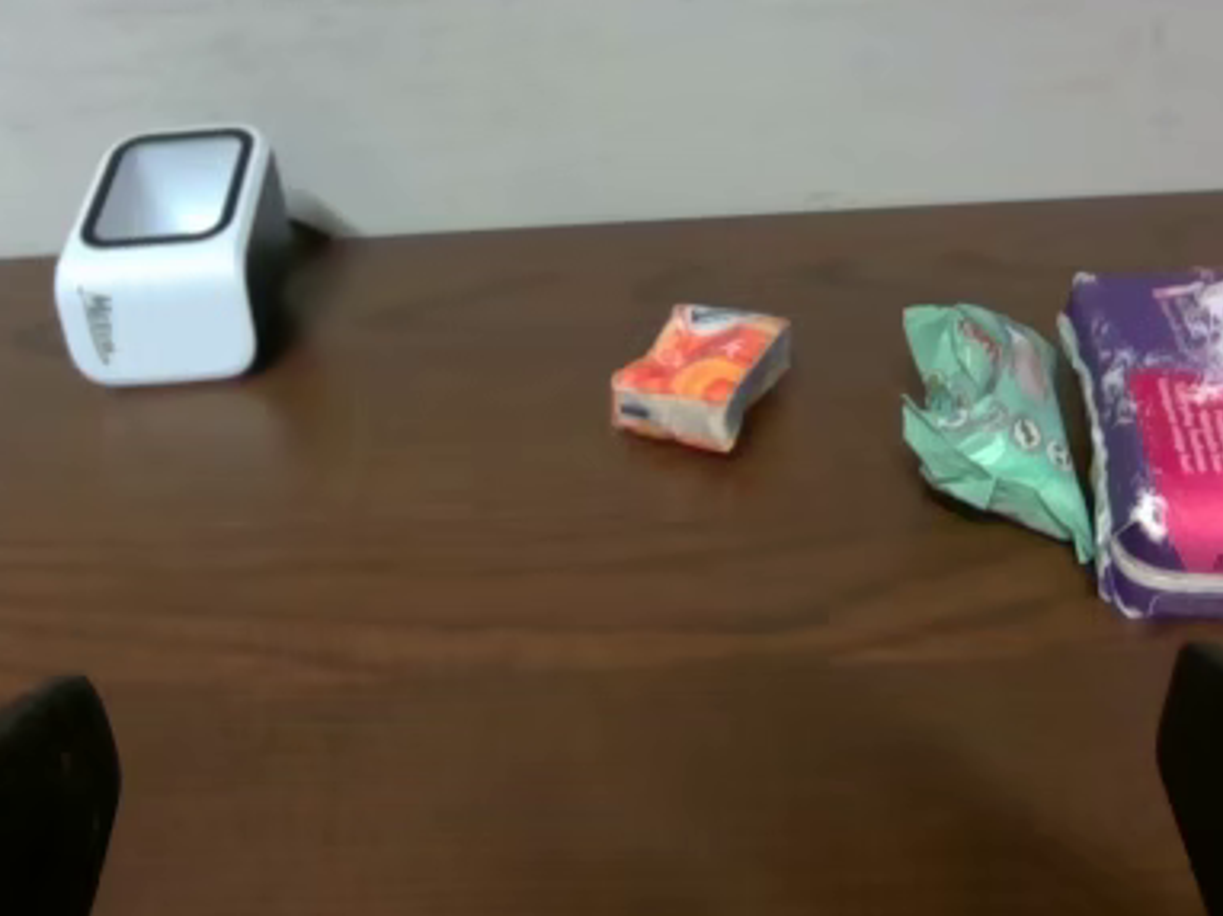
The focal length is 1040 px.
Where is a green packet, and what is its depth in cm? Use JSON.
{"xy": [984, 430], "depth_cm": 35.4}
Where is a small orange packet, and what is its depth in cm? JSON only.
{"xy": [712, 363], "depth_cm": 41.0}
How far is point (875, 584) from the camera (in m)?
0.35
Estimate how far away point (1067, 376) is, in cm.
39.5
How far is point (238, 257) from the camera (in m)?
0.47
